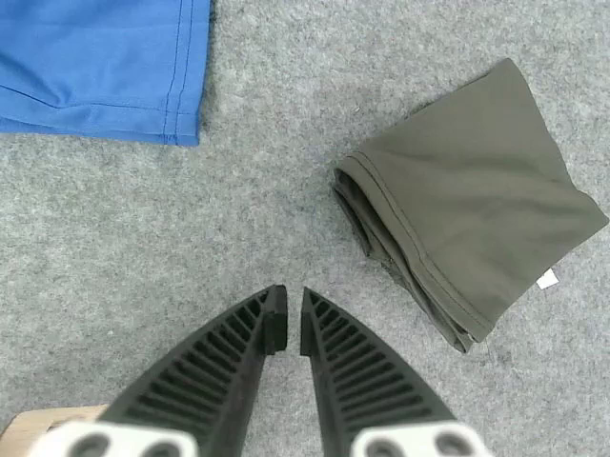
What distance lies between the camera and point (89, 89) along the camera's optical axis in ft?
0.844

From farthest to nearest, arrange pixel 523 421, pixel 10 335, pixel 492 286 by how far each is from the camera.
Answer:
pixel 523 421
pixel 492 286
pixel 10 335

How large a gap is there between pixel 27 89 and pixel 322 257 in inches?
7.90

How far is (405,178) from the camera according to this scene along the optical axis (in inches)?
11.29

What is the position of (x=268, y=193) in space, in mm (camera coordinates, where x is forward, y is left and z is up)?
(286, 31, 24)

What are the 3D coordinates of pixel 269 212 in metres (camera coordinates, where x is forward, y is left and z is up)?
(0.286, 0.030, 0.011)

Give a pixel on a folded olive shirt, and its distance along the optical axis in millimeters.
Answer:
(472, 200), 309 millimeters

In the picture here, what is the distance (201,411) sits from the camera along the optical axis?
3.29 inches

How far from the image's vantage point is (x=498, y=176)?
319 mm

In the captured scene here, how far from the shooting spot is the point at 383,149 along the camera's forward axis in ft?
0.944

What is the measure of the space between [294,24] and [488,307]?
0.234m

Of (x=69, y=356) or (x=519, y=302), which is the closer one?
(x=69, y=356)

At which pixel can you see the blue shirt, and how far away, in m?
[106,67], 0.260 m

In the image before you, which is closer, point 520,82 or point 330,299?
point 330,299

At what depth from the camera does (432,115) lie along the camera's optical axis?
308 millimetres

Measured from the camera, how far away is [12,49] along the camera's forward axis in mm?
246

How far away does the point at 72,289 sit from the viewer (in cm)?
25.1

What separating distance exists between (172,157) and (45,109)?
0.236ft

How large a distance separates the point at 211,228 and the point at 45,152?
0.104m
